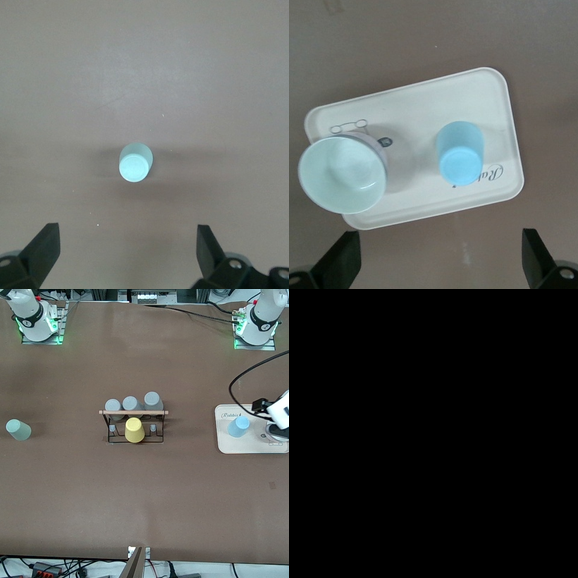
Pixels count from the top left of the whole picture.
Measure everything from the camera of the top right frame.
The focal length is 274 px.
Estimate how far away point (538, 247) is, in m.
0.126
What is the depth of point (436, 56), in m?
0.385
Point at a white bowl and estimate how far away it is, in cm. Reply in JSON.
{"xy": [342, 174], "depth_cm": 41.9}
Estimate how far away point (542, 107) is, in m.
0.412
